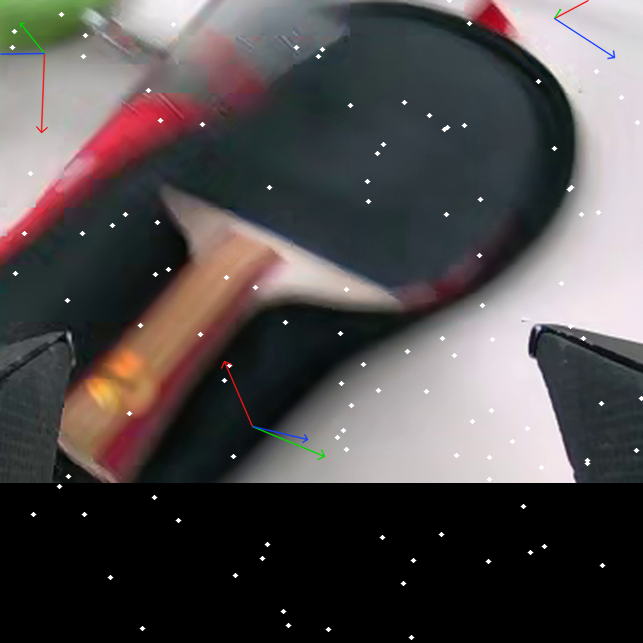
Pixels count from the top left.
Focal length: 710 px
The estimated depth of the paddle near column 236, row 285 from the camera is 238 millimeters.
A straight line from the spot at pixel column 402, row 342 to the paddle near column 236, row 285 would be 65 millimeters long.
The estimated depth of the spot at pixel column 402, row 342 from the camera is 258 millimeters.
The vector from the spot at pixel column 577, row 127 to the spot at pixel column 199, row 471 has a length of 228 millimeters.
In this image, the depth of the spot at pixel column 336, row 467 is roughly 226 millimeters.
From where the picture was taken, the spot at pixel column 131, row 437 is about 207 millimeters away.
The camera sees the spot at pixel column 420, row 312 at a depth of 262 millimeters.
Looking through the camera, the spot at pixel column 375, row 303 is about 255 millimeters away.
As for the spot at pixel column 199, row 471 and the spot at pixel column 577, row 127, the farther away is the spot at pixel column 577, row 127.
